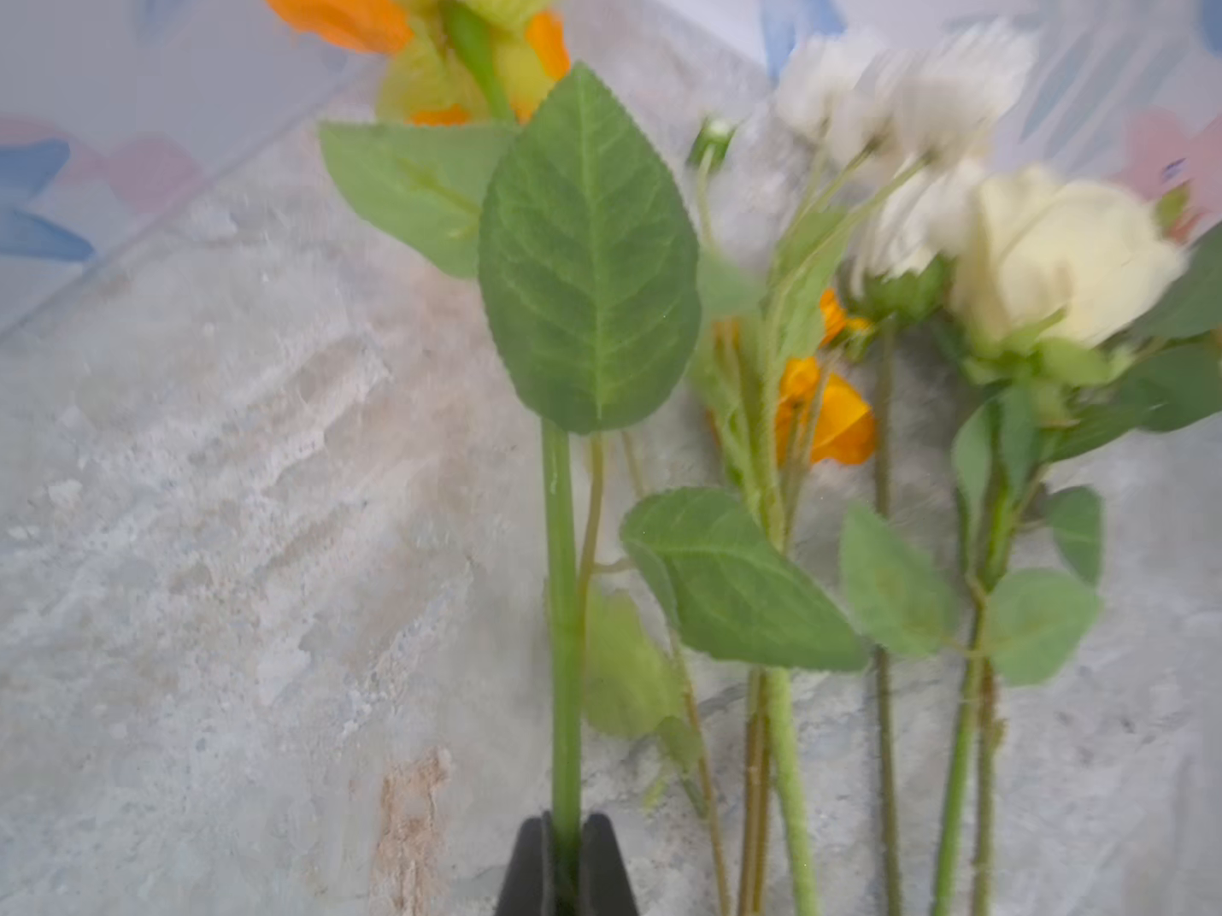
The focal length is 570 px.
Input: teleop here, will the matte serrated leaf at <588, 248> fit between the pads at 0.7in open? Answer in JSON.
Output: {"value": false}
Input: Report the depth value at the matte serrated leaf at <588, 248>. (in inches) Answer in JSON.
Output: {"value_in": 3.9}
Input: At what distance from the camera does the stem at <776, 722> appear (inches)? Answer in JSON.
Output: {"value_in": 7.1}
